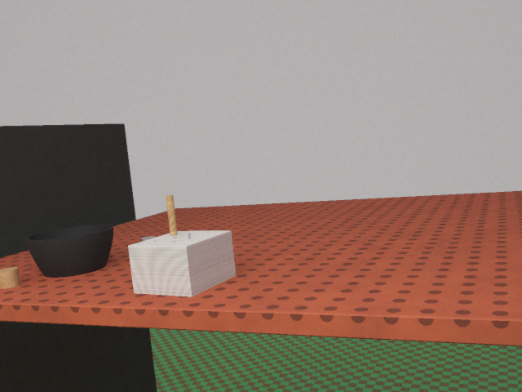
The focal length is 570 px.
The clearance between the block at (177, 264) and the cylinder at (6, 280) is 10.7 in.
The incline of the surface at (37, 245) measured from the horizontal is 82 deg.
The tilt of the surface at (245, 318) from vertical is 0 deg.
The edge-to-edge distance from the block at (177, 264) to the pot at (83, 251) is 6.9 in.
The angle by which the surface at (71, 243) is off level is 81 deg.
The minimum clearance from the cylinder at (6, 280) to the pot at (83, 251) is 1.4 in.
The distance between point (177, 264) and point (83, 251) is 11.5 in.
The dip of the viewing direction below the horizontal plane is 6 deg.
